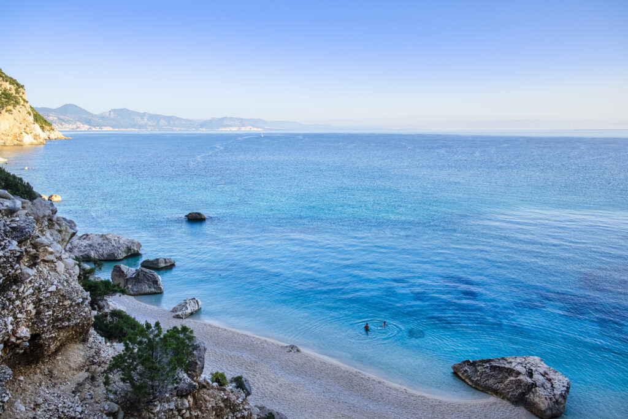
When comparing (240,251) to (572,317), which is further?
(240,251)

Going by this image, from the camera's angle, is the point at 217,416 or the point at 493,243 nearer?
the point at 217,416

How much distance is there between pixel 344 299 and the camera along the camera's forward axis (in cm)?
3828

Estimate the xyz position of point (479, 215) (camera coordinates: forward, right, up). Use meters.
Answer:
(67.19, 28.08, -1.04)

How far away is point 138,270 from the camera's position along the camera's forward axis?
39.0m

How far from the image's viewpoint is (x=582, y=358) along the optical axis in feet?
96.3

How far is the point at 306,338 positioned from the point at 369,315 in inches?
264

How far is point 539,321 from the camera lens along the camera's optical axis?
3428cm

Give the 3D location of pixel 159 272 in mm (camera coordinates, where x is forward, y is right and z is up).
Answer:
(43500, -17031, -6880)

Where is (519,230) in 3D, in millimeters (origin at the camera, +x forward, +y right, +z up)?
(58312, 30244, -3165)

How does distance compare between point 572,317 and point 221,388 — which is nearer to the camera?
point 221,388

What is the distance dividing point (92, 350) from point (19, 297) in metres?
3.89

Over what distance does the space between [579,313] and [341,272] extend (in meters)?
22.7

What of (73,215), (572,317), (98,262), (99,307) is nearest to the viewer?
(99,307)

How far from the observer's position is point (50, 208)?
74.2ft

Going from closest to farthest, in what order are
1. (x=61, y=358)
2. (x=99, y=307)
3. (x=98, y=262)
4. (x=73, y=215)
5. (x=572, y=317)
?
(x=61, y=358) < (x=99, y=307) < (x=98, y=262) < (x=572, y=317) < (x=73, y=215)

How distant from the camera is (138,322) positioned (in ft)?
65.4

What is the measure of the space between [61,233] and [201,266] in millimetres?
23057

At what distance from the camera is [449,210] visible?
233 feet

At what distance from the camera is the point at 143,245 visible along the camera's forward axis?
5103 cm

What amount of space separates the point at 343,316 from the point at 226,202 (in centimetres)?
4761

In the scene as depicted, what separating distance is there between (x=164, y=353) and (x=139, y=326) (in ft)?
5.82

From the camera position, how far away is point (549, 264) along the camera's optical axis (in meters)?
46.3
